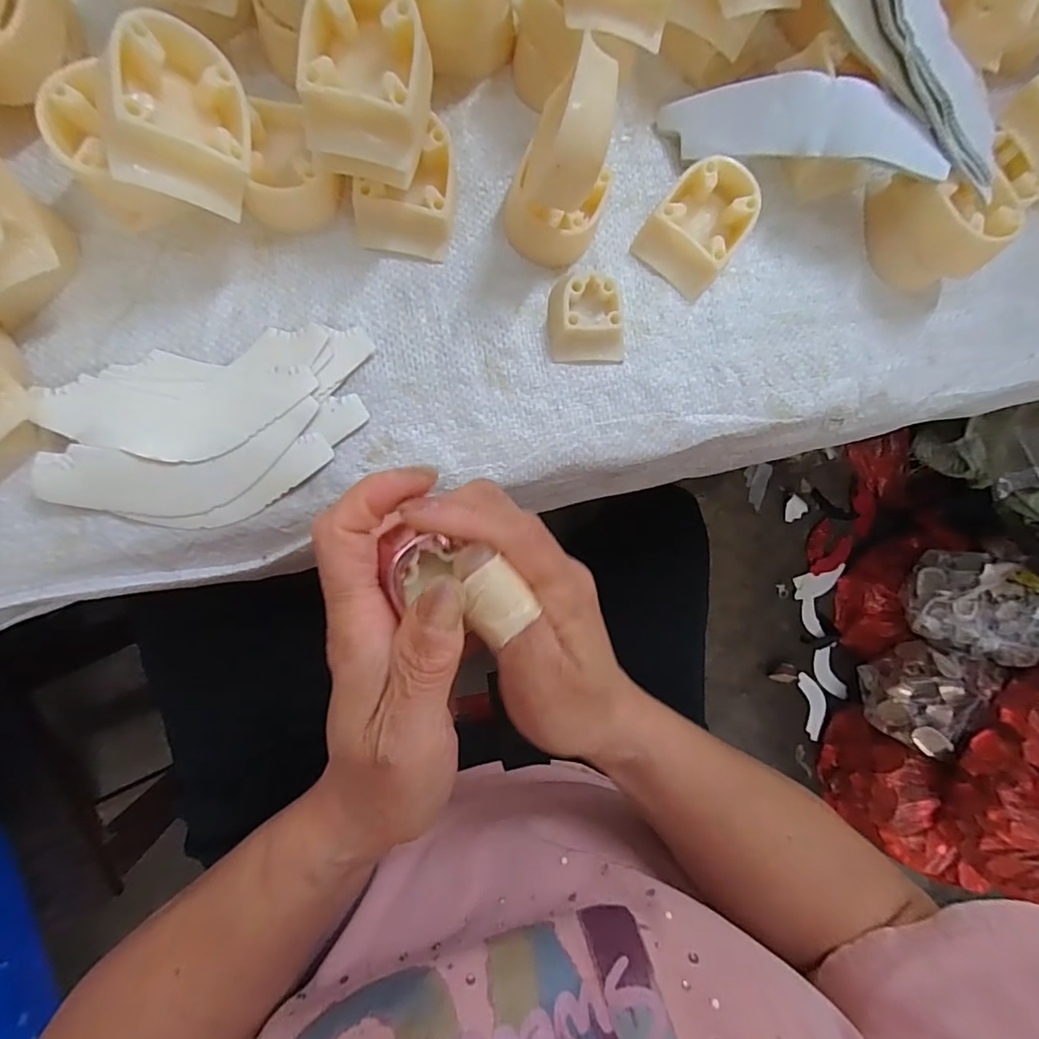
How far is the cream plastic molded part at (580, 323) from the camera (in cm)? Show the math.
Endpoints: (584, 272), (584, 363)
Physical size ≈ 4.6 cm
Apparent size = 363 − 272 = 91 px
Focal length ≈ 510 px
Distance from the camera = focal length × physical size ÷ apparent size = 510 × 4.6 ÷ 91 = 25.8 cm
